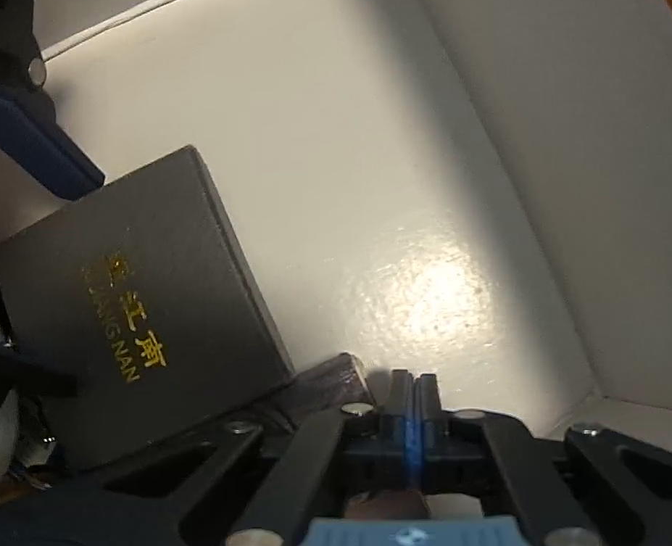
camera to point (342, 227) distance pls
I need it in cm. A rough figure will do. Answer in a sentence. Its depth is about 21 centimeters.
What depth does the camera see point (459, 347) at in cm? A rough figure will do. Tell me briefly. 21 centimeters, roughly.
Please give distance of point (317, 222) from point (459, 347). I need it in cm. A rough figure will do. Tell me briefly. Around 7 centimeters, point to point.
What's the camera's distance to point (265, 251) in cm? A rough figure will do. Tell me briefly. 20 centimeters.
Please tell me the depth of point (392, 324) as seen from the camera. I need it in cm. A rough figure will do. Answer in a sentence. It's 20 centimeters away.
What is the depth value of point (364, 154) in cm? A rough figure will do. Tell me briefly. Around 21 centimeters.
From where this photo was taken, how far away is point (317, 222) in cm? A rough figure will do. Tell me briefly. About 21 centimeters from the camera.
